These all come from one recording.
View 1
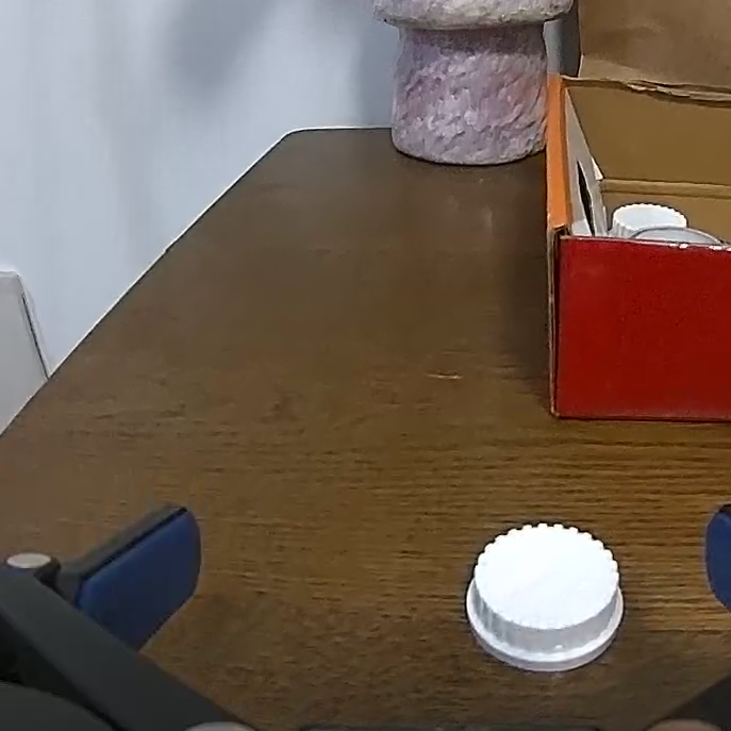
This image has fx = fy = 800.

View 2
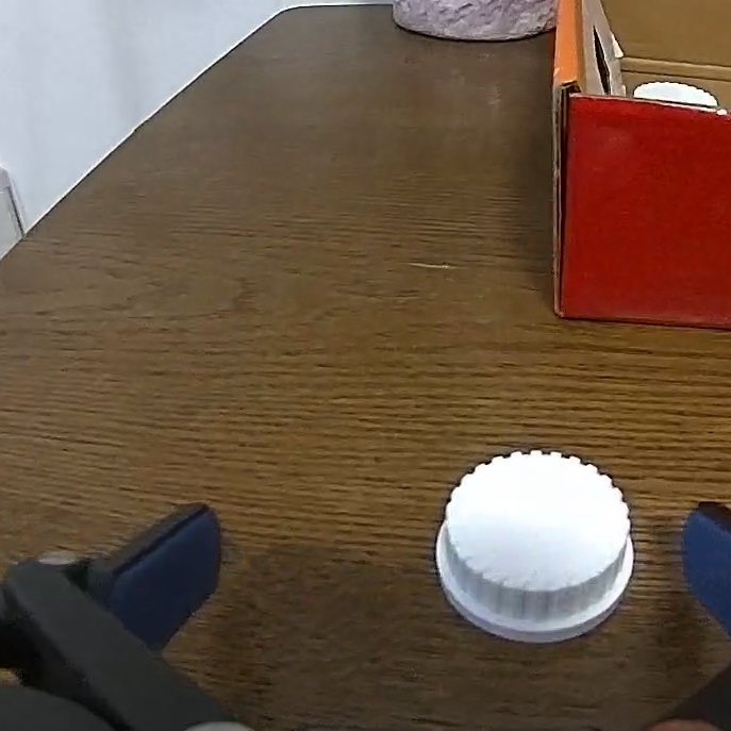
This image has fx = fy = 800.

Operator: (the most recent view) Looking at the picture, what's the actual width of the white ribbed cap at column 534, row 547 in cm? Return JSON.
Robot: {"answer_cm": 3.9}
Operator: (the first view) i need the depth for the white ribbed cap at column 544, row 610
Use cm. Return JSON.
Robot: {"answer_cm": 18.4}
